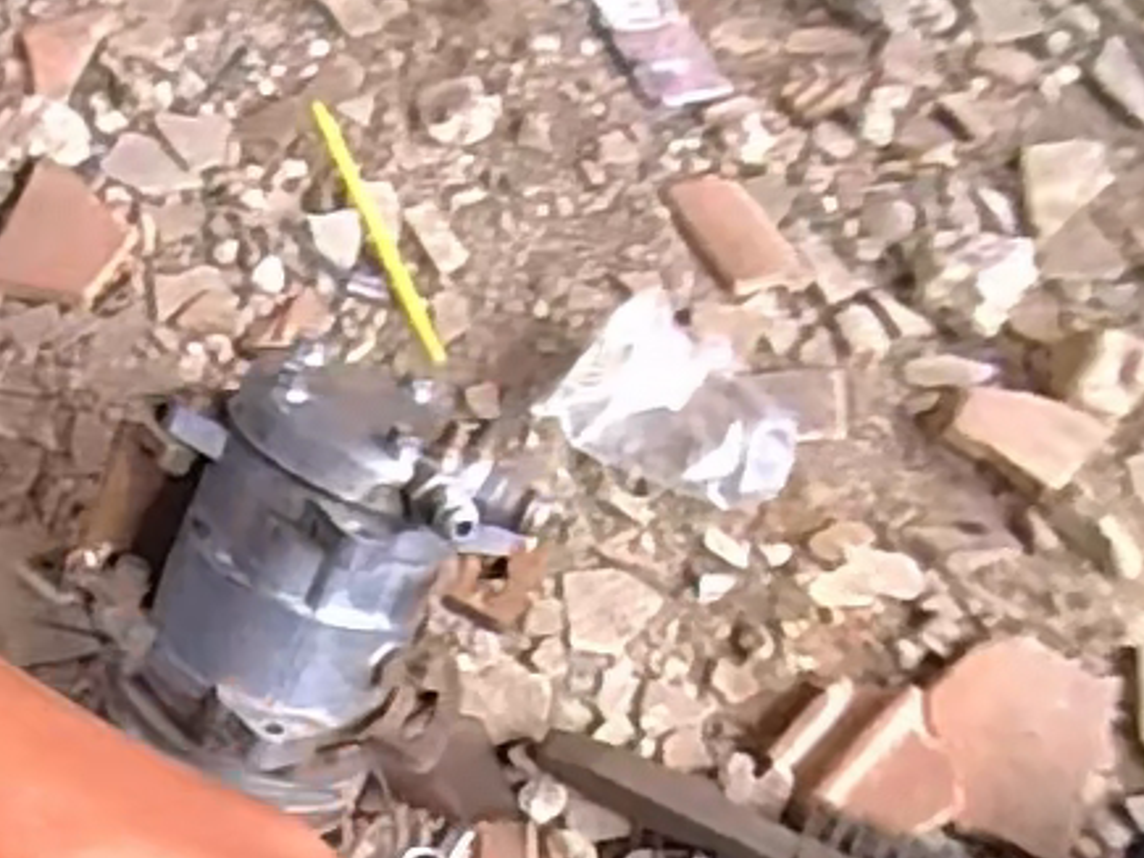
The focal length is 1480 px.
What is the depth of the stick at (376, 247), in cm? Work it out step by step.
Edge pixels: (311, 103), (443, 366)
True size ≈ 17.6 cm
Size in the image = √((443 − 311)² + (366 − 103)²) = 294 px
Distance from the camera = focal length × true size ÷ size in the image = 1480 × 17.6 ÷ 294 = 88.6 cm
